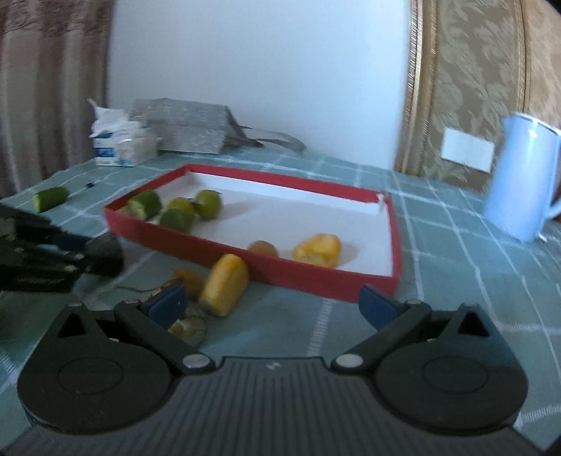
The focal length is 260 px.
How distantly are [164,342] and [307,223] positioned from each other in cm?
27.7

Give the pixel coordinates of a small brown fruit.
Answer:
(187, 280)

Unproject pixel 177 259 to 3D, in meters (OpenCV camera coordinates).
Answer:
(-0.095, 0.037, 0.247)

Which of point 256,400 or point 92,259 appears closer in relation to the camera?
point 256,400

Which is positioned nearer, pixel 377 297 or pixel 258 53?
pixel 377 297

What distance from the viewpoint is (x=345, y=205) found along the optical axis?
0.363m

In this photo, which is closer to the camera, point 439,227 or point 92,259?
point 92,259

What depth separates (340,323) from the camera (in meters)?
0.190

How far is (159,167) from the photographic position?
1.688ft

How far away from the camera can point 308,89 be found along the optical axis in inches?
29.42

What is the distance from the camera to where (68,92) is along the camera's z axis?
0.765 meters

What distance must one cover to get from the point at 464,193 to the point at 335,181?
1.153 feet

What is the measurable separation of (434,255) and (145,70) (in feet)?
3.861

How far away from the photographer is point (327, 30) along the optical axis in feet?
2.103

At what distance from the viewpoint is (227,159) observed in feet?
1.876

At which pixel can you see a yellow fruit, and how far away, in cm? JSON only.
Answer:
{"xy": [224, 287], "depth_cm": 19.1}

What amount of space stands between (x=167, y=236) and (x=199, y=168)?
8.27 inches

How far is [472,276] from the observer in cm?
24.2

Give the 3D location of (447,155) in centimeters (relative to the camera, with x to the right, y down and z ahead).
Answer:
(49.8, -19.0, 60.5)
